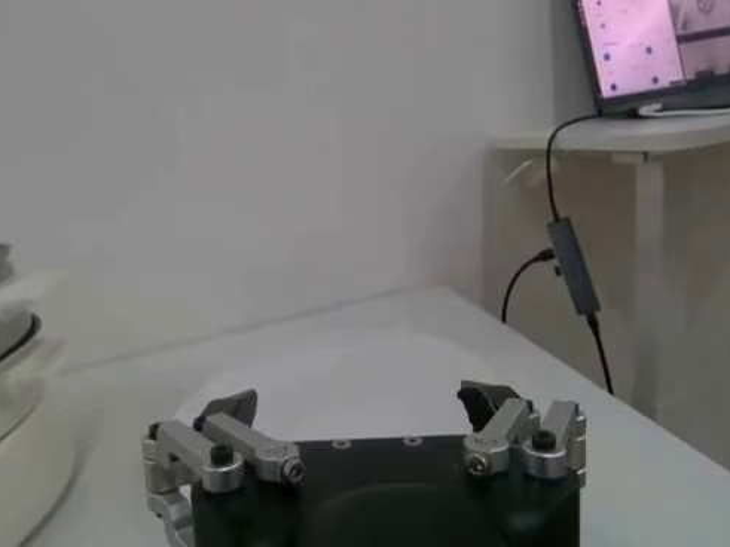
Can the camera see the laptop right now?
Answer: Yes.
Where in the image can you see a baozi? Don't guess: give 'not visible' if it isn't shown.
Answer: not visible
